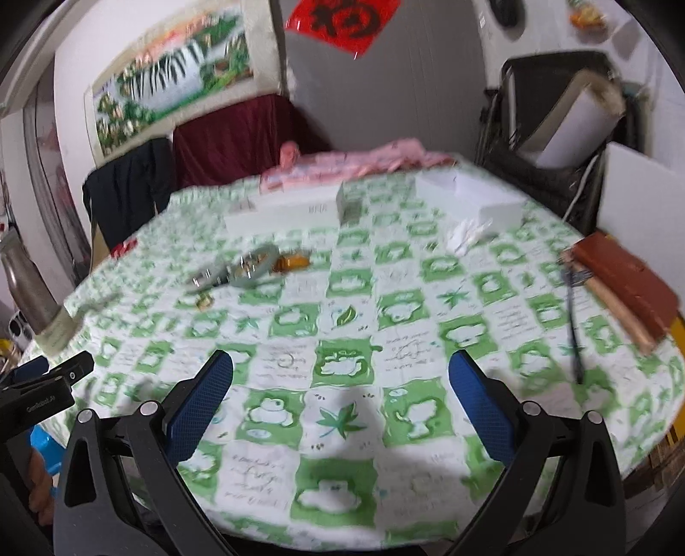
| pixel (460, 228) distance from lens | 29.6 cm. |
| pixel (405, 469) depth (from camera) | 11.3 cm. |
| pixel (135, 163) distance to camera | 78.3 cm. |
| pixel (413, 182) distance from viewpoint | 52.4 cm. |
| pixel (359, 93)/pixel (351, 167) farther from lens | Pixel (359, 93). |
